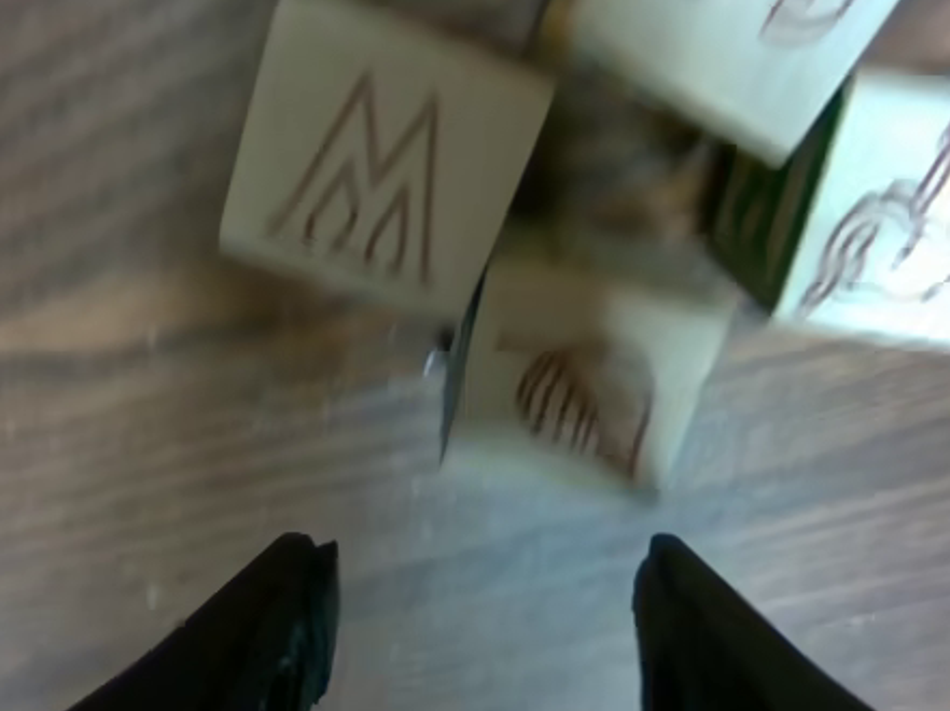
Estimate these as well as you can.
Which way should you move, and how far in each direction, so you point directly at the tan-and-white letter cube located at (397, 117)? Roughly is fine. Tell me briefly.
Answer:
0.01 metres left and 0.06 metres up should do it.
